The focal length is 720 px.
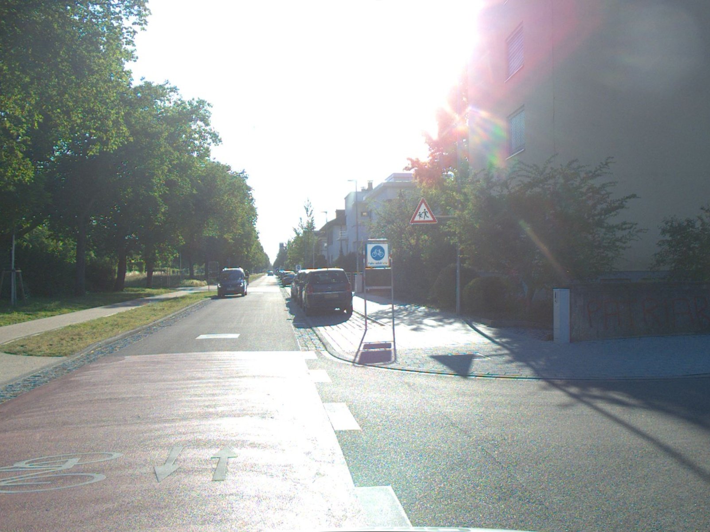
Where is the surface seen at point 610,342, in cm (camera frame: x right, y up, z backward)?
(469, -135, -1303)

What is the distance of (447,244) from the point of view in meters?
31.9

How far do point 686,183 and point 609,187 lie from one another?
8.06 feet

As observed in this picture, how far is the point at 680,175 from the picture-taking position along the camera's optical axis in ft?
71.5

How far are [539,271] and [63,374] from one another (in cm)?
1194

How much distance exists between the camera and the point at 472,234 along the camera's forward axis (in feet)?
62.6

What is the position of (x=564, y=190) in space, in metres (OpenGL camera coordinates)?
(6.34, 2.18, -21.50)

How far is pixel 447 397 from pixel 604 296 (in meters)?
6.18

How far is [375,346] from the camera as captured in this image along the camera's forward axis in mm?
14747

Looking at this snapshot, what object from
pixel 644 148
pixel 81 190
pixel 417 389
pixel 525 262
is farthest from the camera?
pixel 81 190

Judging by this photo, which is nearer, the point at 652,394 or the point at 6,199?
the point at 652,394

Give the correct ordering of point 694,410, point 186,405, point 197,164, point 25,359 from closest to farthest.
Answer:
point 694,410
point 186,405
point 25,359
point 197,164

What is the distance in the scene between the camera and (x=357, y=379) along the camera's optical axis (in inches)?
408

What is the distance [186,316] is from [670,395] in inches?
844

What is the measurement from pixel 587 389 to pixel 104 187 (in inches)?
1231

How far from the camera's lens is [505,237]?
19379 mm

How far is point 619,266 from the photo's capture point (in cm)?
2170

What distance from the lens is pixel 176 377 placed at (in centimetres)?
1078

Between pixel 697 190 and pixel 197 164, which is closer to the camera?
pixel 697 190

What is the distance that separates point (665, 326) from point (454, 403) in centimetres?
722

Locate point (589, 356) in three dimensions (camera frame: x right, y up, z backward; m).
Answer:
(3.84, -1.41, -11.62)

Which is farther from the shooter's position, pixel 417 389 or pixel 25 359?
pixel 25 359

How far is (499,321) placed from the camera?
18.4 meters
